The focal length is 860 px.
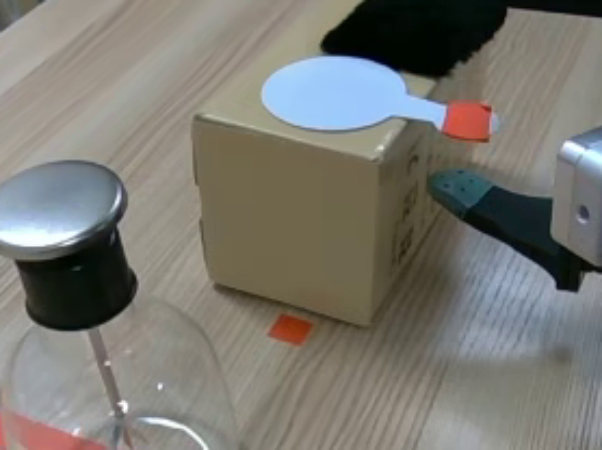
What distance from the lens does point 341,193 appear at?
0.408m

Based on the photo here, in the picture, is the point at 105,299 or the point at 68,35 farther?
the point at 68,35

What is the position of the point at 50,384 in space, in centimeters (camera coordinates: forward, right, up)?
(30.4, -9.2, -5.8)

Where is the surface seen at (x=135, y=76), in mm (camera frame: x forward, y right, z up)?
(695, -132, 115)

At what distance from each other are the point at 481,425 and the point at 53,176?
0.743 ft

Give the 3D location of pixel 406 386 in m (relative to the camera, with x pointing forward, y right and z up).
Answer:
(0.416, 0.052, -0.080)

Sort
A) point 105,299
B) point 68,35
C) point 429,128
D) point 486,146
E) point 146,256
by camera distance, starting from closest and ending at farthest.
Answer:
point 105,299 < point 429,128 < point 146,256 < point 486,146 < point 68,35

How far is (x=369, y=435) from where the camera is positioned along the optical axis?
0.392 m

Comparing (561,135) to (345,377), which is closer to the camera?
(345,377)

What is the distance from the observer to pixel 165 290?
481 millimetres

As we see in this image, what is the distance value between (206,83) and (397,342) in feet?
1.037

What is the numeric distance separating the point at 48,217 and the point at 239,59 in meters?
0.451

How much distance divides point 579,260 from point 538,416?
0.253 feet

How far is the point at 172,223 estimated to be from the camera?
0.533 m

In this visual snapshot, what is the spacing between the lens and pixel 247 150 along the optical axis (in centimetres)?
41.9

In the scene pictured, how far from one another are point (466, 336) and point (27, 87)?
1.389 ft

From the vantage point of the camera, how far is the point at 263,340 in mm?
446

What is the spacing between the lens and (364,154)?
0.393 metres

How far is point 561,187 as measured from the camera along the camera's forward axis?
1.139 ft

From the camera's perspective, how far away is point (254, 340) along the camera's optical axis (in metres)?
0.446

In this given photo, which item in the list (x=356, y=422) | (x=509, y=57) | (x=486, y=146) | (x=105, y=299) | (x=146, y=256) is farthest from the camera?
(x=509, y=57)

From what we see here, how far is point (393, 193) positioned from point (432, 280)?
82 mm

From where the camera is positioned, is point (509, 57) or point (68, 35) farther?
point (68, 35)
